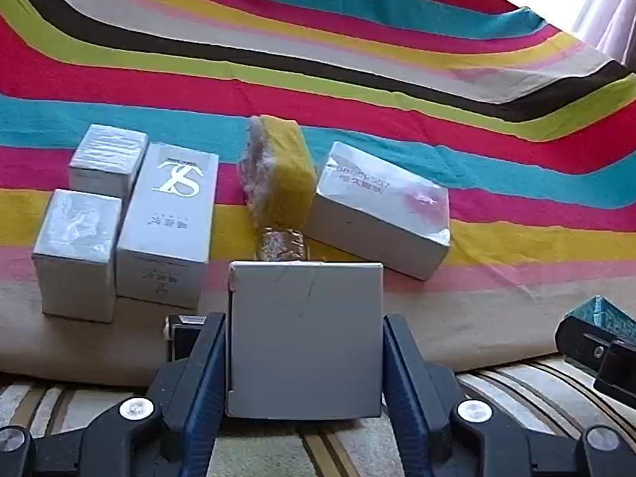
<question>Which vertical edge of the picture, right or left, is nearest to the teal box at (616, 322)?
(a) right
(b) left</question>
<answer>(a) right</answer>
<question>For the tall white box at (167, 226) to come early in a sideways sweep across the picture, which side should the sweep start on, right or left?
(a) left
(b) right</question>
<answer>(a) left</answer>
